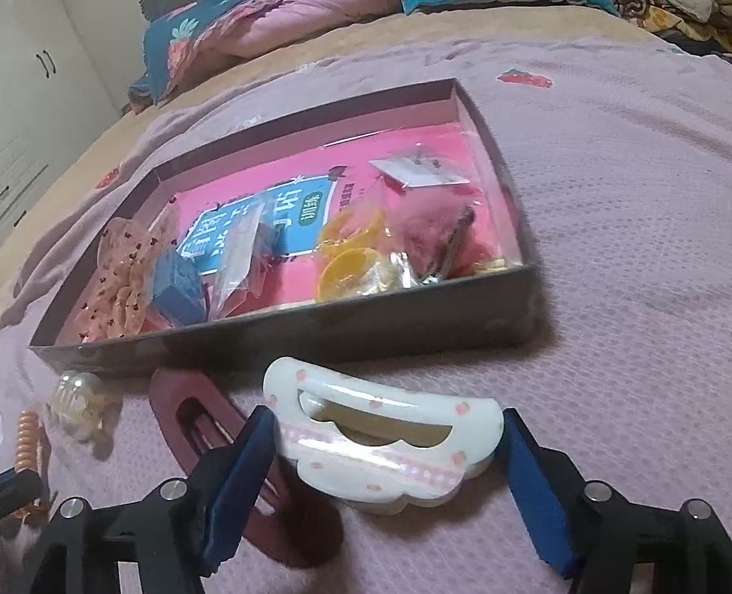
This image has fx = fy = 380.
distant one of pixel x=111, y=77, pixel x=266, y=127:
Pixel x=111, y=77
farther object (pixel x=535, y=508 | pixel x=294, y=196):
Pixel x=294, y=196
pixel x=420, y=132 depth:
284 mm
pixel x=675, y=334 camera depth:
112 mm
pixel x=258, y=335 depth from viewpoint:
141 mm
